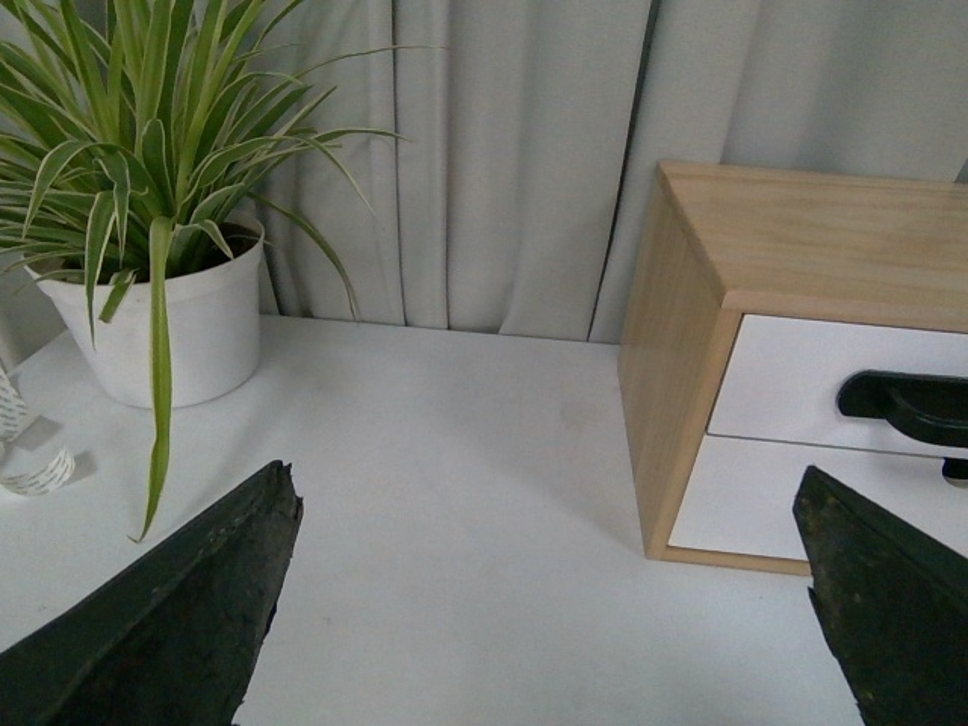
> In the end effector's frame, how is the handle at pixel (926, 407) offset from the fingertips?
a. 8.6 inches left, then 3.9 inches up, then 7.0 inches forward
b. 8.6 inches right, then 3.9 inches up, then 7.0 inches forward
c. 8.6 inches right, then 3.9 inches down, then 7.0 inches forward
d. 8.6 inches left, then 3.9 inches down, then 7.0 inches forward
c. 8.6 inches right, then 3.9 inches down, then 7.0 inches forward
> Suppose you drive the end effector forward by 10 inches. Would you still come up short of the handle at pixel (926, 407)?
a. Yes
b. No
b. No
